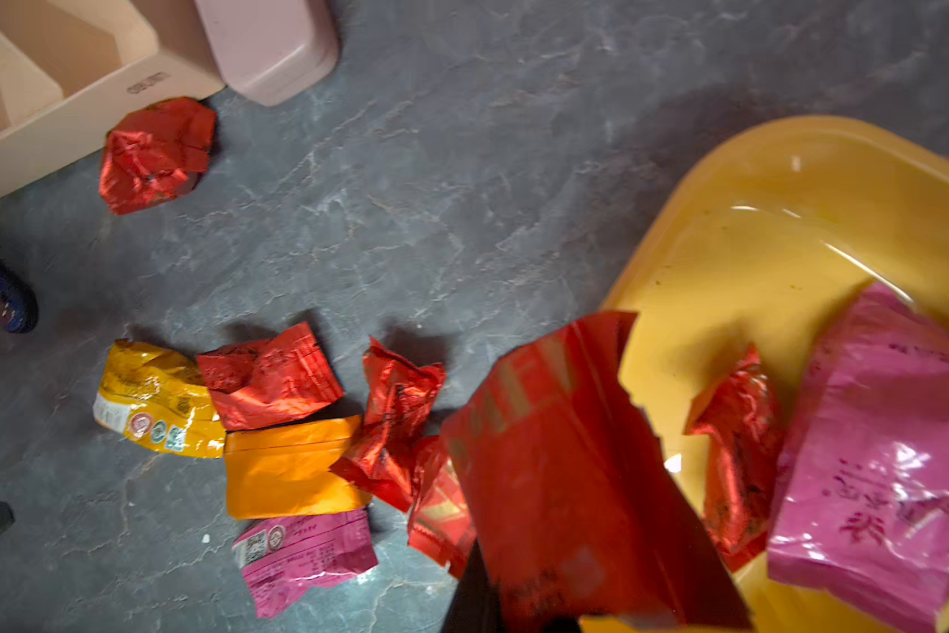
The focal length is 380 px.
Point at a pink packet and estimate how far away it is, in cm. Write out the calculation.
Position in the image: (894, 387)
Edges: (848, 602), (915, 313)
Span in the image = √((915 − 848)² + (602 − 313)²) = 297 px
Physical span ≈ 11.7 cm
Depth = focal length × physical span / span in the image = 380 × 11.7 / 297 = 15.0 cm
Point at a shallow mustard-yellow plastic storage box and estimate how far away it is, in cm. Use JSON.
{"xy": [819, 203], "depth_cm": 17.7}
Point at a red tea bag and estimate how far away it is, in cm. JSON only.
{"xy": [736, 418], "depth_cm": 17.3}
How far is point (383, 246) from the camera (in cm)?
24.9
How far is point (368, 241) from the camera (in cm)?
25.1
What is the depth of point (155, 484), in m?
0.317
